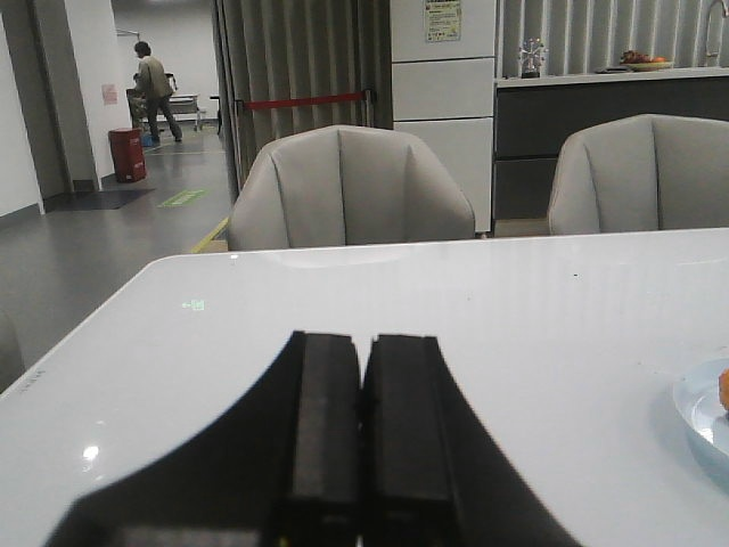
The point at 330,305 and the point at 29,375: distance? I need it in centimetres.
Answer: 32.1 centimetres
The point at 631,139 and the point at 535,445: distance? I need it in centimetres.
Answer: 85.3 centimetres
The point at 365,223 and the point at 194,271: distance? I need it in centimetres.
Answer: 44.5 centimetres
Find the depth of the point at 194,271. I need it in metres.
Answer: 0.832 metres
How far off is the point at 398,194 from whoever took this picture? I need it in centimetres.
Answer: 116.5 centimetres
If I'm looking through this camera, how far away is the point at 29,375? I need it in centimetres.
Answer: 55.4 centimetres
